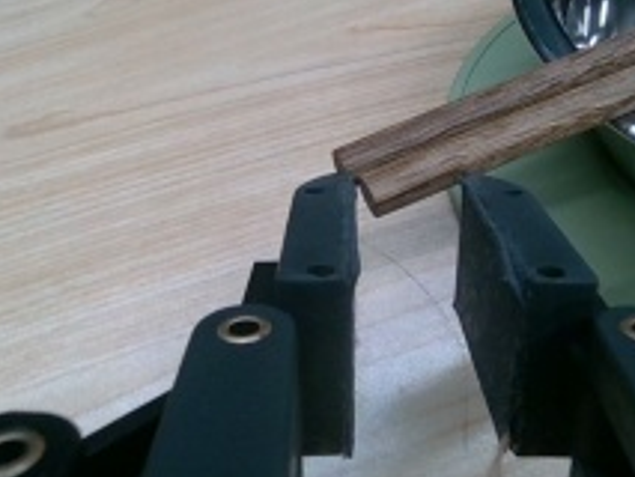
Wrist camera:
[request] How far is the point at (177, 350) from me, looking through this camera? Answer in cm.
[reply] 15.7 cm
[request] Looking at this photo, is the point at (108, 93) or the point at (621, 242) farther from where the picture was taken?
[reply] the point at (108, 93)
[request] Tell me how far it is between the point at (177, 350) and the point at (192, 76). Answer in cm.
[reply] 10.0 cm
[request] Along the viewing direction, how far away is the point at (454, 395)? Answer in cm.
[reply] 14.1 cm
